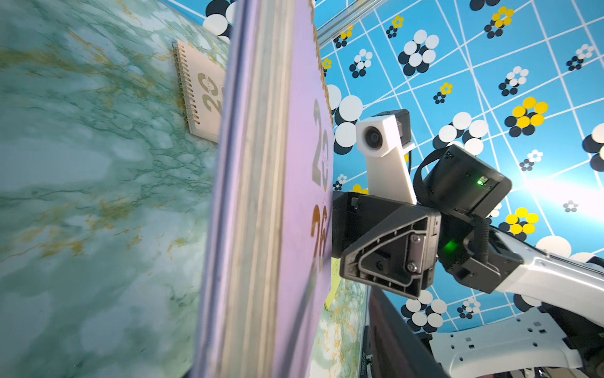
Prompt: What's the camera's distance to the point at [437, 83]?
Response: About 61.9 cm.

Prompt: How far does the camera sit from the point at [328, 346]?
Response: About 37.2 cm.

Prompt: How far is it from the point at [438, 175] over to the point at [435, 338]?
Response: About 36.8 cm.

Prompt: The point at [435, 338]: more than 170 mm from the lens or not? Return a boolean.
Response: True

